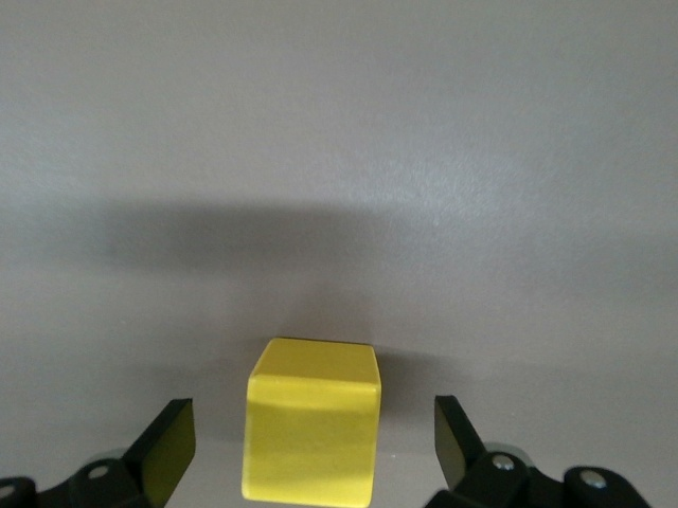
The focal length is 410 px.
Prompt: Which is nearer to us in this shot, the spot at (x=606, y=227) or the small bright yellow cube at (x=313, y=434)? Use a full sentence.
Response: Of the spot at (x=606, y=227) and the small bright yellow cube at (x=313, y=434), the one in front from the camera's view is the small bright yellow cube at (x=313, y=434).

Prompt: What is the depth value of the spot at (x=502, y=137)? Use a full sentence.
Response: Seen from the camera, the spot at (x=502, y=137) lies at a depth of 18.2 cm.

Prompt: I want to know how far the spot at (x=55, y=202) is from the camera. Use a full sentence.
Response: The camera is separated from the spot at (x=55, y=202) by 18.7 cm.

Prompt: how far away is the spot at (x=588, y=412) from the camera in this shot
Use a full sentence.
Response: The distance between the lens and the spot at (x=588, y=412) is 19.4 cm.

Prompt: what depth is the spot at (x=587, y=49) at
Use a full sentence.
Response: The photo places the spot at (x=587, y=49) at a depth of 17.7 cm.

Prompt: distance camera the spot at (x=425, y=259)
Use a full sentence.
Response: The spot at (x=425, y=259) is at a depth of 18.8 cm.

